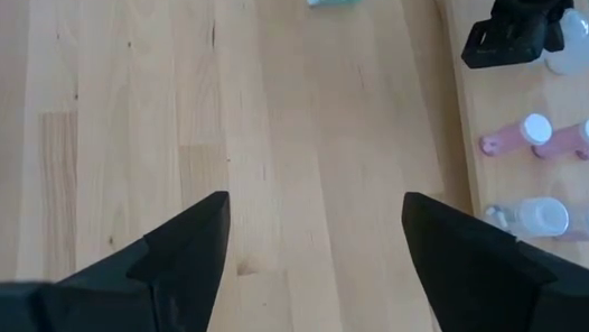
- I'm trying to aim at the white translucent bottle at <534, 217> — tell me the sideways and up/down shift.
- Right 19.6 cm and down 10.4 cm.
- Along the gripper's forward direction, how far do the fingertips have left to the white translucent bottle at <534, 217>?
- 16.6 cm.
